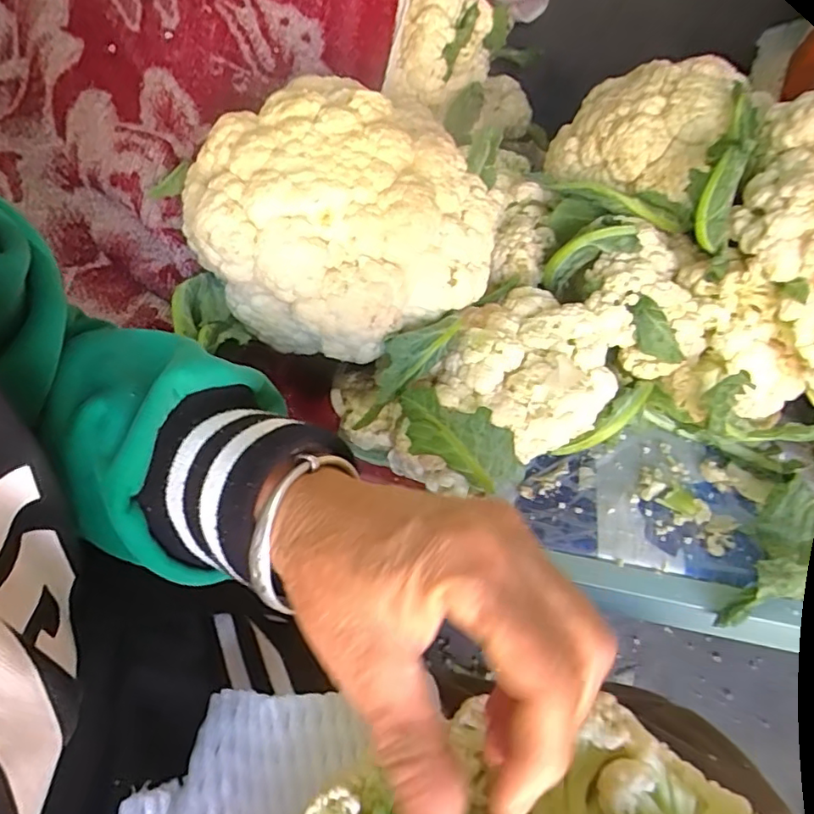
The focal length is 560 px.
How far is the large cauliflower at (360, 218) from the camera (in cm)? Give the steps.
Opposite edges: (182, 218), (499, 218)
Actual size ≈ 19.4 cm
Size in pixels = 499 - 182 = 317 px
Depth = focal length × actual size / size in pixels = 560 × 19.4 / 317 = 34.3 cm
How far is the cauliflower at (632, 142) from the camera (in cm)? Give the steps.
Opposite edges: (721, 57), (655, 226)
Actual size ≈ 13.8 cm
Size in pixels = √((721 - 655)² + (226 - 57)²) = 181 px
Depth = focal length × actual size / size in pixels = 560 × 13.8 / 181 = 42.7 cm
